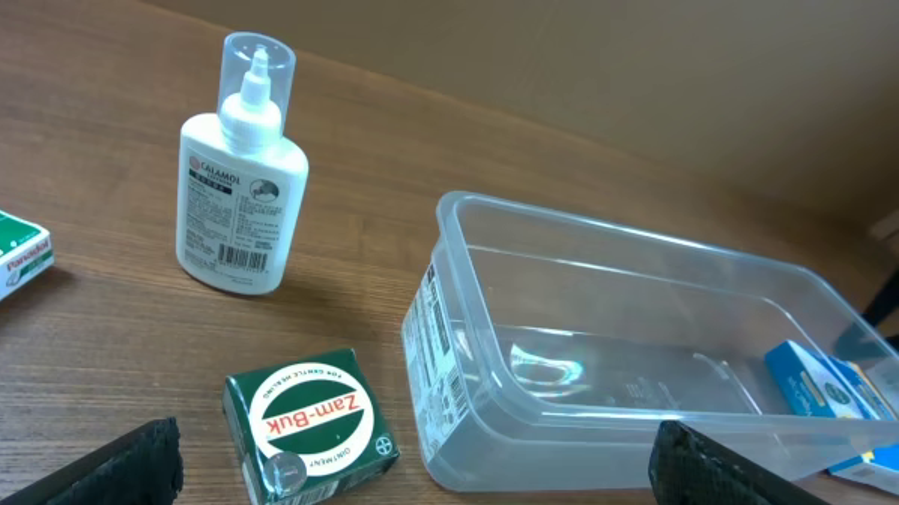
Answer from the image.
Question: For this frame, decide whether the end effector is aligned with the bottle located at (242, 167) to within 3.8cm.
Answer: No

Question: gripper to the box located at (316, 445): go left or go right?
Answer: Aligning the TCP with the box located at (316, 445) requires a shift to the left.

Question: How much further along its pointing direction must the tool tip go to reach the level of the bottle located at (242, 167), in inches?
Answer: The approach depth from the fingertips to the bottle located at (242, 167) is about 6.0in.

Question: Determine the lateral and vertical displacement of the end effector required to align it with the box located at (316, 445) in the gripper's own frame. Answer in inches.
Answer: To center the box located at (316, 445) on the tool axis, the gripper moves 1.7in left and 3.5in down.

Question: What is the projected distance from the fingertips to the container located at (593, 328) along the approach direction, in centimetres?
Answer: To be level with the container located at (593, 328), the gripper must still advance 23.7cm.

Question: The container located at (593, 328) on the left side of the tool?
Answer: No

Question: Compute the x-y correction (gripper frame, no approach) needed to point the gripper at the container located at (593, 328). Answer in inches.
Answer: The in-plane displacement from the gripper axis to the container located at (593, 328) amounts to 5.1in right and 4.9in down.

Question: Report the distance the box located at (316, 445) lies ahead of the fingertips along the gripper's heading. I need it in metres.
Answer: The forward distance from the fingertips along the approach axis to the box located at (316, 445) is 0.085m.

